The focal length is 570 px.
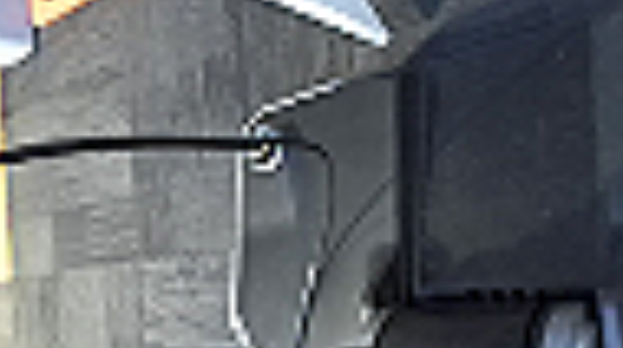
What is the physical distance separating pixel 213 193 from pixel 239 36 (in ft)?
0.999

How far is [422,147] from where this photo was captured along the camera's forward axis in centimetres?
60.6

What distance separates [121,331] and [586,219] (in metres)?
1.101

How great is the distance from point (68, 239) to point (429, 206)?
113.6cm

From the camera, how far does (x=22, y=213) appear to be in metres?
1.598

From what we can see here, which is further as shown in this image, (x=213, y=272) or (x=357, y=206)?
(x=213, y=272)

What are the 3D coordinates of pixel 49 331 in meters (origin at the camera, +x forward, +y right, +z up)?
(1.483, -0.671, -0.406)

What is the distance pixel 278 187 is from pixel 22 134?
1.199m

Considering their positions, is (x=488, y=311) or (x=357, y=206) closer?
(x=488, y=311)

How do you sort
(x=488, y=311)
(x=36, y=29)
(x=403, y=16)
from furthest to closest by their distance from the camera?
(x=36, y=29)
(x=403, y=16)
(x=488, y=311)

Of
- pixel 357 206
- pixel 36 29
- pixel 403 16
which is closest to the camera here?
pixel 357 206

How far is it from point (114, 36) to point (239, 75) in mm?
426

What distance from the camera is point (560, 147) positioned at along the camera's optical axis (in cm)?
51.2

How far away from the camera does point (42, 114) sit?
1561 millimetres

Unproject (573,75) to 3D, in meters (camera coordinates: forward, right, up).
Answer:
(0.522, 0.242, 0.091)

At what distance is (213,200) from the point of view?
3.721 feet

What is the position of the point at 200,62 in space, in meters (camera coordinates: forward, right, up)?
(1.180, -0.220, 0.221)

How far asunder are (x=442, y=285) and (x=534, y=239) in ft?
0.326

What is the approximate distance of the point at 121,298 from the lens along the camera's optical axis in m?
1.304

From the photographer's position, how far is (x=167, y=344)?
1.196 m

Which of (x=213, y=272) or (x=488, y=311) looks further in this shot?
(x=213, y=272)

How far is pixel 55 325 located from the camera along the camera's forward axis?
1.467 metres

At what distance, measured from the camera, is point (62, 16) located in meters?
1.508
